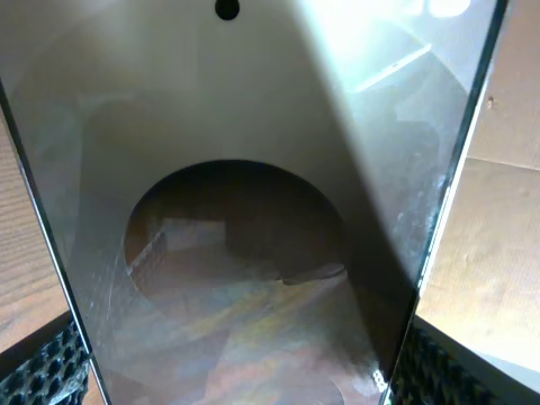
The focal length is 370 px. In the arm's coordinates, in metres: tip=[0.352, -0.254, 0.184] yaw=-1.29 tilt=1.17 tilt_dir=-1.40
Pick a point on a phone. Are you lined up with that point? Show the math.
Phone: at (241, 129)
Where the gripper would land if lowered straight down: (236, 332)
Gap right in the image ≈ -0.001 m
Gap up in the image ≈ 0.055 m
Image right, in the arm's axes = (cos(yaw), sin(yaw)) = (cos(-1.29), sin(-1.29)) = (0.277, -0.961)
Image up, in the arm's axes = (-sin(yaw), cos(yaw)) = (0.961, 0.277)
Move = gap right × image right + gap up × image up = -0.001 × (0.277, -0.961) + 0.055 × (0.961, 0.277) = (0.053, 0.016) m
Goal = tip + move = (0.352, -0.254) + (0.053, 0.016) = (0.405, -0.238) m
Distance to move = √(0.053² + 0.016²) = 0.055 m
Lined up (within 0.02 m)? 0.055 ≥ 0.02, so no
